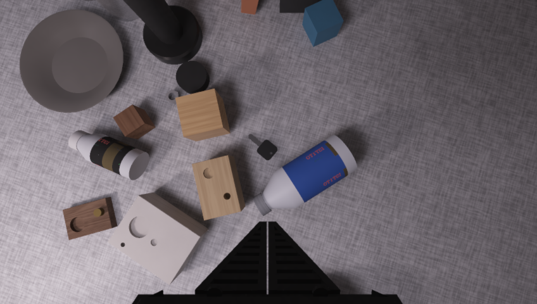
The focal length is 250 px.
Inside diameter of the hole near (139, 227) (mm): 30
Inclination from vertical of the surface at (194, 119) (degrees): 90
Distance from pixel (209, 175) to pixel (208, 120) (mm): 76
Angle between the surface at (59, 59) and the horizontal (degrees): 0
